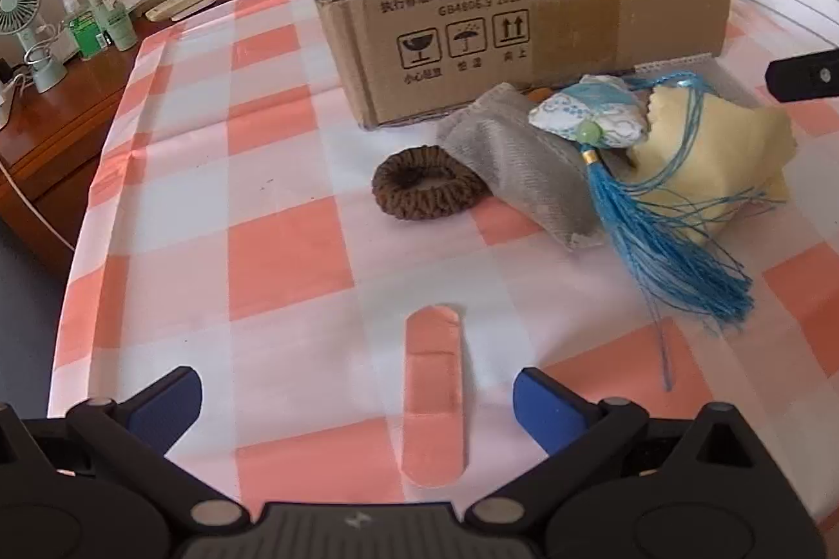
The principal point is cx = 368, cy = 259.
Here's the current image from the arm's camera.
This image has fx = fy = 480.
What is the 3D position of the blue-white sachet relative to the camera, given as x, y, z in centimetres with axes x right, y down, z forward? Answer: (9.0, -5.3, 16.7)
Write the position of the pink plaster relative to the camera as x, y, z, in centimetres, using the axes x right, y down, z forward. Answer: (2.6, 4.8, 15.7)
